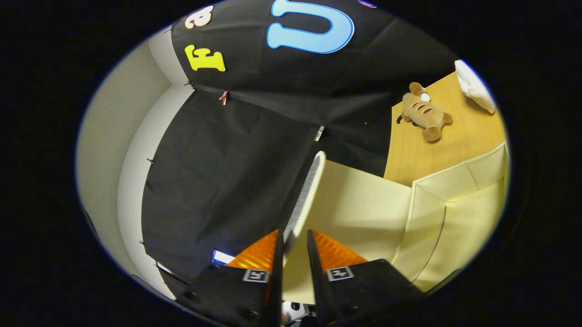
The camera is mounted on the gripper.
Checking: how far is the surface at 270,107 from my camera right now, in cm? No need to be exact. 88 centimeters.
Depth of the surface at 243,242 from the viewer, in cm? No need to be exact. 73 centimeters.
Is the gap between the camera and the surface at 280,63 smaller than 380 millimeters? No.
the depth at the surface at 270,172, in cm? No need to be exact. 81 centimeters.
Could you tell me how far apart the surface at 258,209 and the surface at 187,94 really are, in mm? 1269 millimeters.
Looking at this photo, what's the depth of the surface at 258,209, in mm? 772 millimeters.
